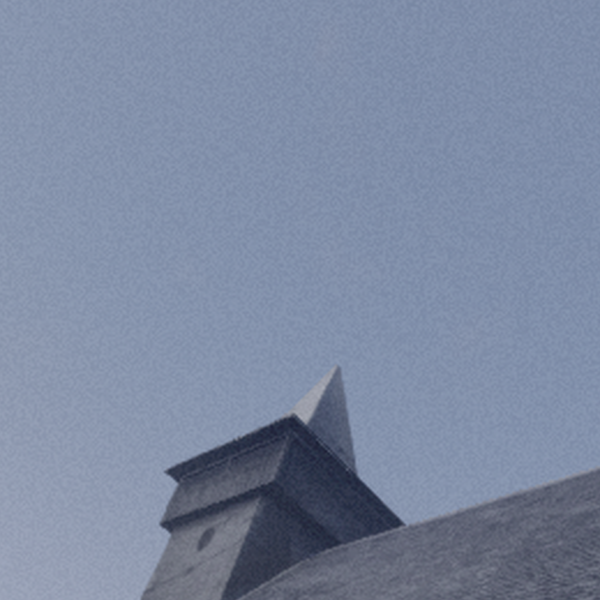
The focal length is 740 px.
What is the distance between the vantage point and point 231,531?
14.8m

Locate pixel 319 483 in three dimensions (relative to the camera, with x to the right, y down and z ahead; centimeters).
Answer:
(45, 421, 1589)

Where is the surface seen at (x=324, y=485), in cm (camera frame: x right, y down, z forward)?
(56, 428, 1596)

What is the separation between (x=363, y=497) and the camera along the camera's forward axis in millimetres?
16720

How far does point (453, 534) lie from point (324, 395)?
8728 mm

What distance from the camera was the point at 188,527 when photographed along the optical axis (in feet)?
53.8

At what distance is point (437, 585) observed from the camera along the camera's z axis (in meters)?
8.46

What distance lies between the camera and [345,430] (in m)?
19.4

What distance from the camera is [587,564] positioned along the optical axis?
6.88 m

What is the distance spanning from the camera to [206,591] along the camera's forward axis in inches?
540

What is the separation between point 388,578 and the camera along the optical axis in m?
9.93

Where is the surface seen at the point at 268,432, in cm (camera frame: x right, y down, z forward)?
(-67, 313, 1626)

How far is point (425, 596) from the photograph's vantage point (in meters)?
8.15
